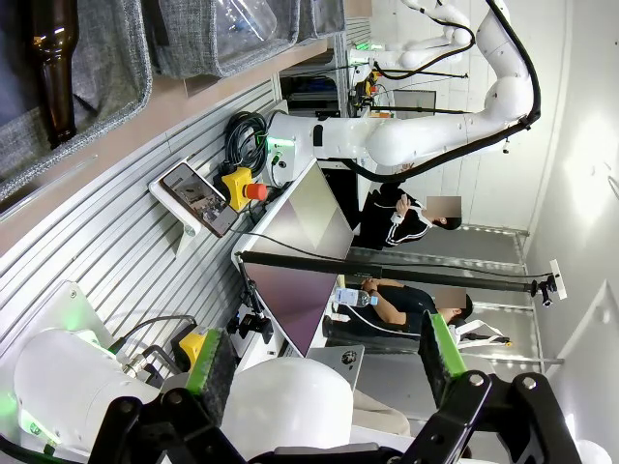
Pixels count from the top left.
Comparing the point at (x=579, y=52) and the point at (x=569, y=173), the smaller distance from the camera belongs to the point at (x=579, y=52).
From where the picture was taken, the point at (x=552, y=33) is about 2.190 m away.
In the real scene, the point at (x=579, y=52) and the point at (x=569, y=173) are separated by 1.119 m, point to point.
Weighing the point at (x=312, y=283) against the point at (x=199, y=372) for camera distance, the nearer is the point at (x=199, y=372).
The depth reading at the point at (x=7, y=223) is 0.202 m.
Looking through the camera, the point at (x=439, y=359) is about 0.109 m away.
